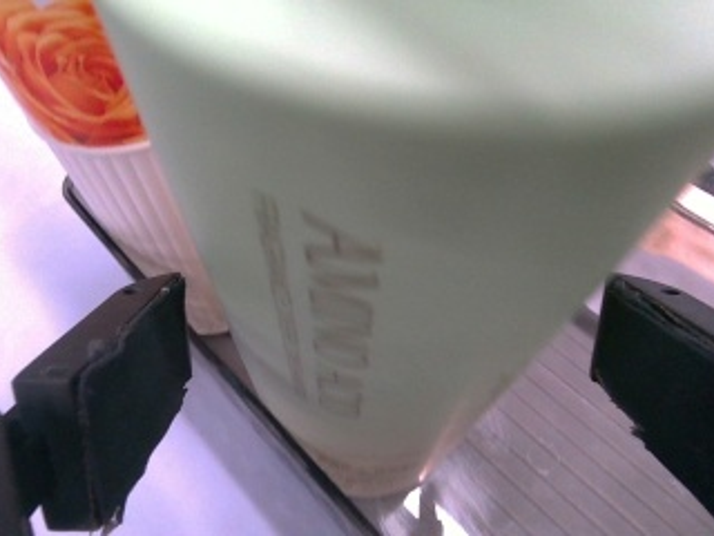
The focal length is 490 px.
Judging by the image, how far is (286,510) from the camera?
0.603 ft

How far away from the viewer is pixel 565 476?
193mm

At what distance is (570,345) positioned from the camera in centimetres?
22.3

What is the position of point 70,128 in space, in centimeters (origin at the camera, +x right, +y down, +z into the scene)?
(-6.9, -3.3, 11.4)

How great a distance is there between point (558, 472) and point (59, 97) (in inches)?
8.20

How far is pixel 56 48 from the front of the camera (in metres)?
0.098

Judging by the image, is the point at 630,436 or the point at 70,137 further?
the point at 630,436

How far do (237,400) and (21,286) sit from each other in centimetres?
12.6

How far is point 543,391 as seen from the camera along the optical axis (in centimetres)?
21.1

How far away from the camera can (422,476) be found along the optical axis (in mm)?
186

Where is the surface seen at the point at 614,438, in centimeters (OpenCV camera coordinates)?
(10.6, 7.1, 20.1)

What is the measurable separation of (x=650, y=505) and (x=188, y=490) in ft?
0.587

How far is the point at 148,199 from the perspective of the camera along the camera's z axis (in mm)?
137

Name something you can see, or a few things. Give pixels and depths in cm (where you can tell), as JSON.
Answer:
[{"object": "flower-label bottle", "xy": [99, 123], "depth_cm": 11.2}, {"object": "green bottle", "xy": [411, 224]}]

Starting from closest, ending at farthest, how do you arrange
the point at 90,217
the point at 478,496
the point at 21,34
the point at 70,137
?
1. the point at 21,34
2. the point at 70,137
3. the point at 90,217
4. the point at 478,496

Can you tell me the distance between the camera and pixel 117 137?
11.6cm

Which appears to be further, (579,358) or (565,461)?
(579,358)
